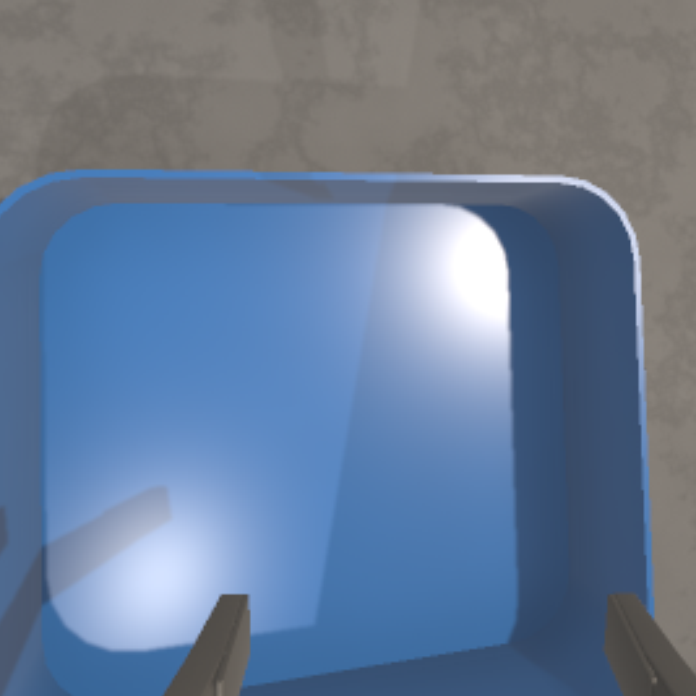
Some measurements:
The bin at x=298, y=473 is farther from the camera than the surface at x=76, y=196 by 2.2 inches.
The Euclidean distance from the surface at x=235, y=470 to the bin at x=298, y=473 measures 1.1 inches.
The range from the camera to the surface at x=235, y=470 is 12.7 inches.
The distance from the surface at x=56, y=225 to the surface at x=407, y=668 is 10.0 inches.
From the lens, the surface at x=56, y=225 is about 11.5 inches away.
